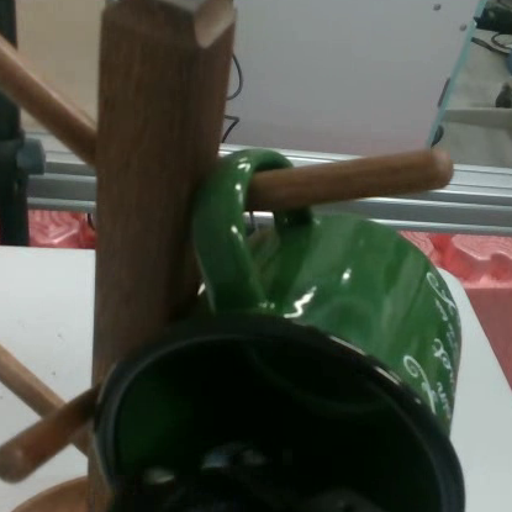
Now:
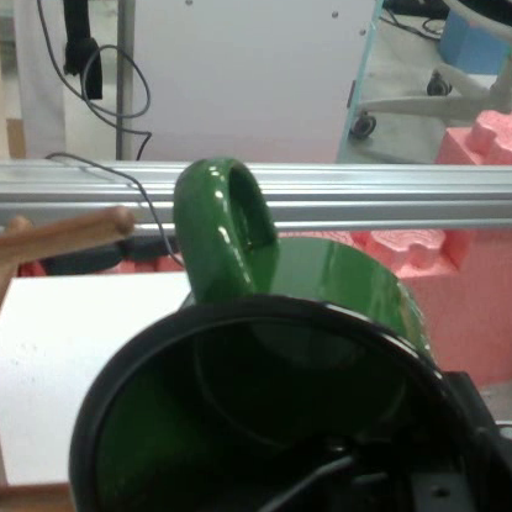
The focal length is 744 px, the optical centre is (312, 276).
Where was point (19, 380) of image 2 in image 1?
hidden
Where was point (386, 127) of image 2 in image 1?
[453, 138]
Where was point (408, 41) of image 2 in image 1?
[477, 53]
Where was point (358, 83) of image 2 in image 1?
[451, 82]
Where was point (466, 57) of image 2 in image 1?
out of view
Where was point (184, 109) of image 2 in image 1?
[271, 97]
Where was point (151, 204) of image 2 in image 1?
hidden
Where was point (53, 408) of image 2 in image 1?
hidden
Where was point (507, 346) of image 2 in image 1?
out of view
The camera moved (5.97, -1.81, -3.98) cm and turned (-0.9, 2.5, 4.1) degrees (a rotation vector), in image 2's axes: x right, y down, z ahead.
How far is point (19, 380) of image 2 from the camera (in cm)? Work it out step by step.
In image 1: hidden, so can't triangulate
Depth by eye ≈ 53.9 cm
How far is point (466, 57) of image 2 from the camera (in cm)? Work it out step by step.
In image 1: out of view, so can't triangulate
Depth by eye ≈ 259.2 cm
